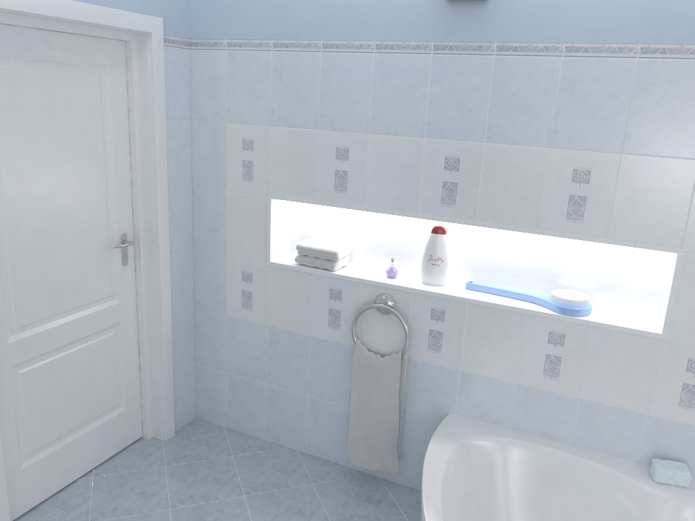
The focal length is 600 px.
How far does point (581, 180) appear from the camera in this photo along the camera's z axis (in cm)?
230

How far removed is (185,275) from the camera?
10.4 ft

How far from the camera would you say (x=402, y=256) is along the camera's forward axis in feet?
9.48

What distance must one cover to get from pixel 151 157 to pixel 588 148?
6.27ft

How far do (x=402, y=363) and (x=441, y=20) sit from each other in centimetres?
148

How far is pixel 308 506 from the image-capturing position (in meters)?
2.76

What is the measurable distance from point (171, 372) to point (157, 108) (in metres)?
1.35

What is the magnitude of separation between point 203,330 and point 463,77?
1888 millimetres

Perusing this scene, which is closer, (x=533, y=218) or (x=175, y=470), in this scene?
(x=533, y=218)

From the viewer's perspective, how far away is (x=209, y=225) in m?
3.11

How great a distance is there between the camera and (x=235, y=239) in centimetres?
306

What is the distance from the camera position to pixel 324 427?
3074 mm

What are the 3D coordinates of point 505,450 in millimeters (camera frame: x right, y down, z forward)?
(673, 809, 2558)

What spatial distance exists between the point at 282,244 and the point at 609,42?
1.72m

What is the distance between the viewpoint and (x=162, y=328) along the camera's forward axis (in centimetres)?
304

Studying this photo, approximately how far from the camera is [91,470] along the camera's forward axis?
9.62ft

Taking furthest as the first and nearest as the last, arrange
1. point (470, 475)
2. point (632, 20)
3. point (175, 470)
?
point (175, 470) → point (470, 475) → point (632, 20)

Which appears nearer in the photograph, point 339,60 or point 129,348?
point 339,60

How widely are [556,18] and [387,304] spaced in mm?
1349

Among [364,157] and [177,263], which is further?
[177,263]

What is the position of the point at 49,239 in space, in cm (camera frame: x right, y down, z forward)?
(-124, -9, 251)

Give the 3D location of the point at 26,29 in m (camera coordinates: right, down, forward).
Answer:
(-1.21, -0.87, 2.27)

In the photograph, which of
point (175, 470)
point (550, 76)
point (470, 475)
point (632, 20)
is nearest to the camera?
point (632, 20)
